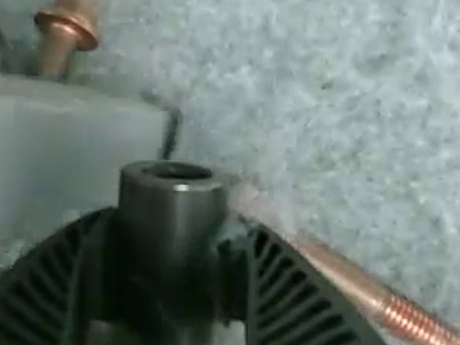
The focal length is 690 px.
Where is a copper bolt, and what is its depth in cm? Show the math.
Location: (68, 22)
Edges: (43, 36), (97, 36)
Apparent span = 97 − 43 = 54 px
Real span ≈ 1.5 cm
Depth = focal length × real span / apparent span = 690 × 1.5 / 54 = 19.2 cm
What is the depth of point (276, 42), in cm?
20.9
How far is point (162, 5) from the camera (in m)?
0.215
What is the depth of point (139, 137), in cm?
16.5
